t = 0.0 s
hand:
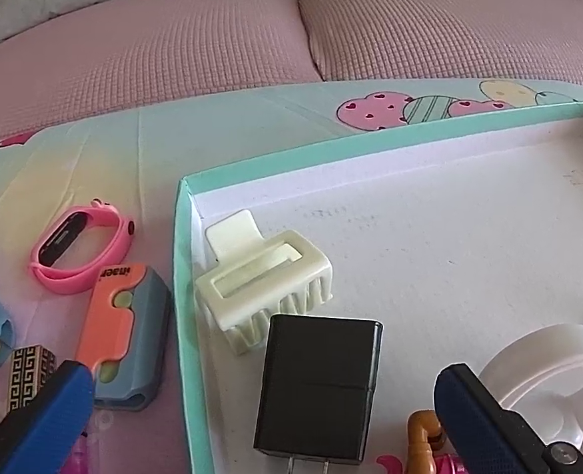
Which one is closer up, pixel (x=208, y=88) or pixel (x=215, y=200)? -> pixel (x=215, y=200)
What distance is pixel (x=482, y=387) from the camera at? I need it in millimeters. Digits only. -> 91
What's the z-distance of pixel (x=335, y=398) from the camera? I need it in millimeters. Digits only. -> 130
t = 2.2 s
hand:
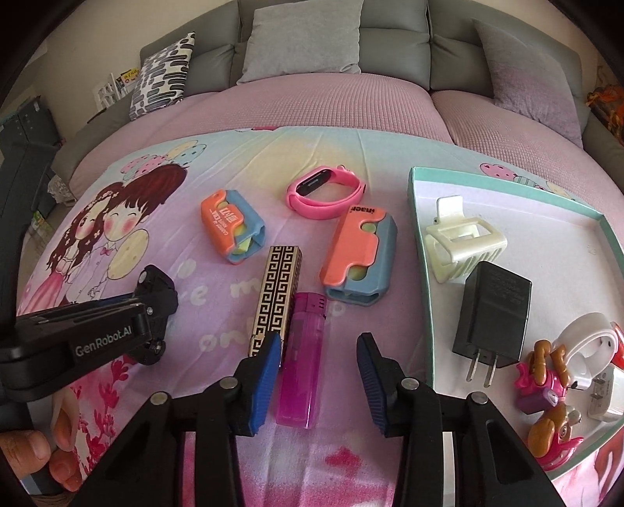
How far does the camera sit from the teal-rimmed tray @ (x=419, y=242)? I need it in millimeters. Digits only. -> 137
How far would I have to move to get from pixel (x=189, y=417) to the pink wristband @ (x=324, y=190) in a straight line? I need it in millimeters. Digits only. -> 198
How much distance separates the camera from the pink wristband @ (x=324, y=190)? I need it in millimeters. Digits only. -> 208
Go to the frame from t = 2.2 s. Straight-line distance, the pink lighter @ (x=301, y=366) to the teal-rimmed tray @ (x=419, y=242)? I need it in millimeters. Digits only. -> 101
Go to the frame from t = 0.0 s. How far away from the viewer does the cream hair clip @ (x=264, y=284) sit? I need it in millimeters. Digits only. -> 159
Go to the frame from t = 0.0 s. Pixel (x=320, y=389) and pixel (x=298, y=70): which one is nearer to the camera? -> pixel (x=320, y=389)
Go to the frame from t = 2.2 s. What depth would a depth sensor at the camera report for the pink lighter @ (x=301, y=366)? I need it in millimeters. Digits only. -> 125
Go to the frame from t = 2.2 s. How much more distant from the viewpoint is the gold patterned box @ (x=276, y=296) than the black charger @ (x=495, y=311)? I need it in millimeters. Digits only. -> 43
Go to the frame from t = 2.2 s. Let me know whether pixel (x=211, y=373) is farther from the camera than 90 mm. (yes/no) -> Yes.
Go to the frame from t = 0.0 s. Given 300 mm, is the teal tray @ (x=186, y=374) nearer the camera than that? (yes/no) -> Yes.
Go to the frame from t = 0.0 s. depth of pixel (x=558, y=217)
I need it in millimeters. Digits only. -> 202
